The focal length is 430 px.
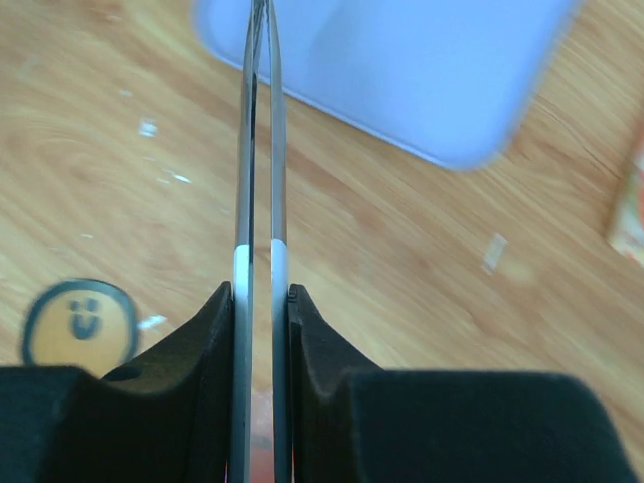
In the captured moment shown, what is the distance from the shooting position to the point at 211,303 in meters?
0.116

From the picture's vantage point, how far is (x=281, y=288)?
137 mm

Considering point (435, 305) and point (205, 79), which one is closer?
point (205, 79)

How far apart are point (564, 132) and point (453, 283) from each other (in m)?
0.126

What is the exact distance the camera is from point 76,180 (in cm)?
28.4

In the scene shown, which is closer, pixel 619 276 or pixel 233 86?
pixel 233 86

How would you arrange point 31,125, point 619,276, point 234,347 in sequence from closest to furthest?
point 234,347
point 31,125
point 619,276

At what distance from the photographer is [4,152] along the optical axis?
0.279 m

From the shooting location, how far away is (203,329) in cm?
9.9

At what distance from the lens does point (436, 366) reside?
31.0cm

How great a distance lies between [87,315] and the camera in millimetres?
289

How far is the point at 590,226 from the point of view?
31.2 centimetres

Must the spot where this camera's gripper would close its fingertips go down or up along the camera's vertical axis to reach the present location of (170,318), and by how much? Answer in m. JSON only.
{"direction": "down", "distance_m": 0.035}

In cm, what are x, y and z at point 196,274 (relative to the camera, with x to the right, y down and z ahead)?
(-8.7, 2.3, 29.4)

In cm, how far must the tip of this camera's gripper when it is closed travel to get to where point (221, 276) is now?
15.6

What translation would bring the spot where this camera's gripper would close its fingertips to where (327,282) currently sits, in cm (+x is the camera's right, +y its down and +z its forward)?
(2.3, 0.9, 15.3)

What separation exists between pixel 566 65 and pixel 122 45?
0.300 m

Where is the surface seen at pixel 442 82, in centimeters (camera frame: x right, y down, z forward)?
(7.9, -10.6, 29.5)

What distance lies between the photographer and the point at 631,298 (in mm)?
317

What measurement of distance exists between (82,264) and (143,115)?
0.112 metres

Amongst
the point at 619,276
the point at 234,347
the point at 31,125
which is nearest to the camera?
the point at 234,347

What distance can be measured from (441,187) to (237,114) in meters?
0.147

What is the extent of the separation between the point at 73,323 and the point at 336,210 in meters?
0.200

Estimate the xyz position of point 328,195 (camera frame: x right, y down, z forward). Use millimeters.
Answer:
(4, -31, 298)

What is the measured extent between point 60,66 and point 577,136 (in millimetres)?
355

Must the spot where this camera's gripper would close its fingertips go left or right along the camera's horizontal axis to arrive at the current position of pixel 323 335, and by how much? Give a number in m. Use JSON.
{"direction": "right", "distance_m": 0.020}
